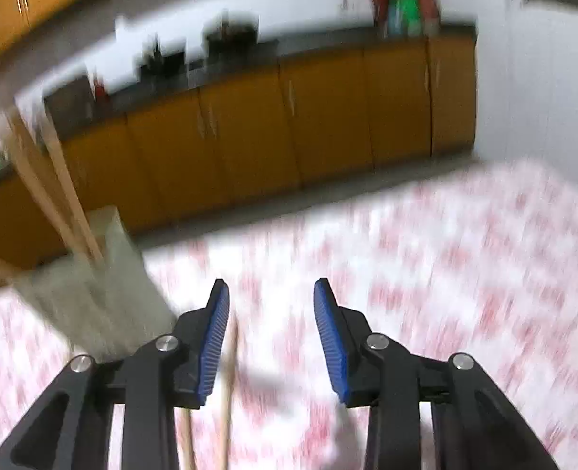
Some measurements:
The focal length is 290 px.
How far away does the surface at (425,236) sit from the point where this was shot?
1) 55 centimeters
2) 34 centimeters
2
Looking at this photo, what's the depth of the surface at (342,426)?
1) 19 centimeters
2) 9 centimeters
1
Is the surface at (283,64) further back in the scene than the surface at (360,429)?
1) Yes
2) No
1
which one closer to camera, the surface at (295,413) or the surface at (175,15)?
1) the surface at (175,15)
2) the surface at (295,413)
2
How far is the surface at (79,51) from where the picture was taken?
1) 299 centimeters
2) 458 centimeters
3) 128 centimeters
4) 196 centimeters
3
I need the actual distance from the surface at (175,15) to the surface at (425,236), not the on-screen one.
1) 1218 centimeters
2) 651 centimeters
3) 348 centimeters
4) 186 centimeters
4
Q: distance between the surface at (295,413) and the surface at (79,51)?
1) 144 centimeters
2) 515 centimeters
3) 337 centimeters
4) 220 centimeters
4
